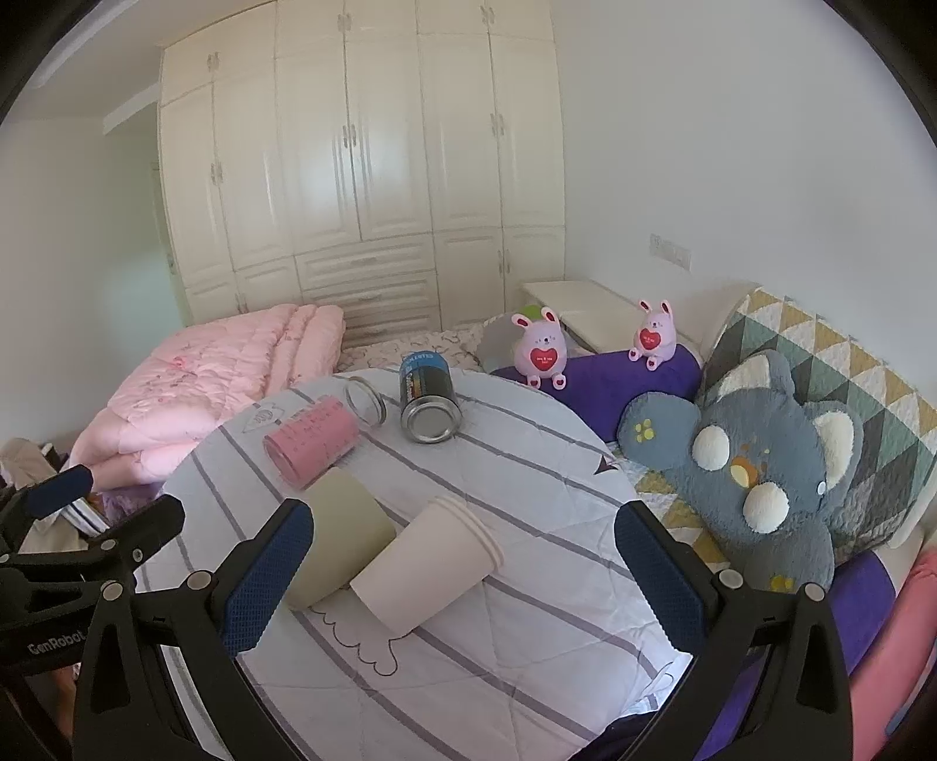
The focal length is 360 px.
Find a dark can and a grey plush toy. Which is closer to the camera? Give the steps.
Dark can: pixel (431, 415), depth ≈ 38.5 cm
Grey plush toy: pixel (766, 469), depth ≈ 47.8 cm
Depths: 38.5 < 47.8
Closer to the camera: dark can
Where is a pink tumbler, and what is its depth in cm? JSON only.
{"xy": [320, 434], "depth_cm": 35.0}
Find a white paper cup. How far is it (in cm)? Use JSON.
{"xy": [447, 551], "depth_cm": 22.4}
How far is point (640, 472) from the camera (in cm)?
76.5
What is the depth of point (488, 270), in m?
2.04
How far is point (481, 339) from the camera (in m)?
1.42
